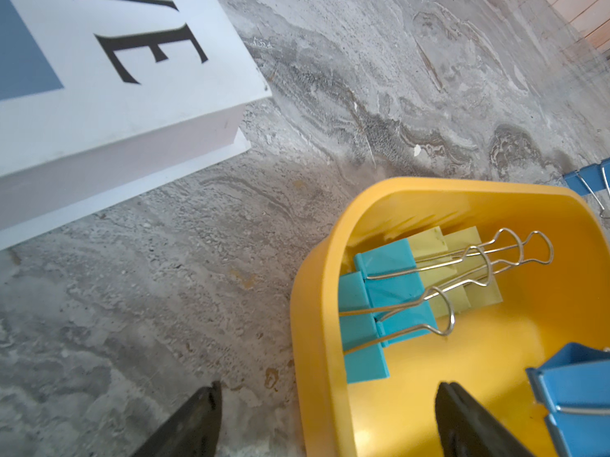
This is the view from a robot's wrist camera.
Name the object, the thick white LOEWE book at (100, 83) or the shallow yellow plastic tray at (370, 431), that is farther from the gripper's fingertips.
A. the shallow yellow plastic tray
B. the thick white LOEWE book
B.
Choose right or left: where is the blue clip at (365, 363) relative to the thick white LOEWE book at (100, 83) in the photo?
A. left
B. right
B.
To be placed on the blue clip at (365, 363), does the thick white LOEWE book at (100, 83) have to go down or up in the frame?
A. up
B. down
B.
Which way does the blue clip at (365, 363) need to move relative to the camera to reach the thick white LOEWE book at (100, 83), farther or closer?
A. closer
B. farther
A.
